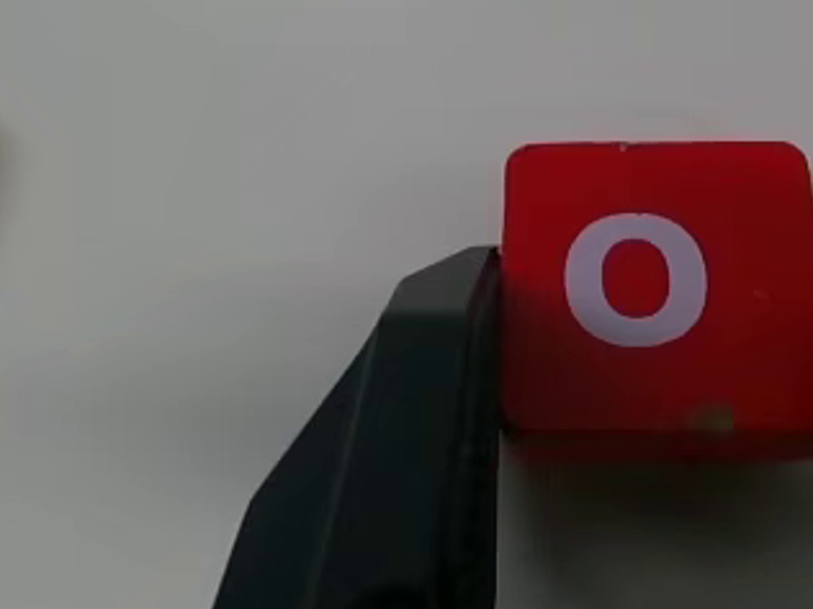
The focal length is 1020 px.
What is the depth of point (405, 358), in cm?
7.3
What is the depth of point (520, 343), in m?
0.092
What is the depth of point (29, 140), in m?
0.125
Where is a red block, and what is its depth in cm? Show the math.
Location: (662, 265)
Edges: (672, 145), (672, 458)
Span in pixels = 458 - 145 = 313 px
Real span ≈ 3.0 cm
Depth = focal length · real span / span in pixels = 1020 · 3.0 / 313 = 9.8 cm
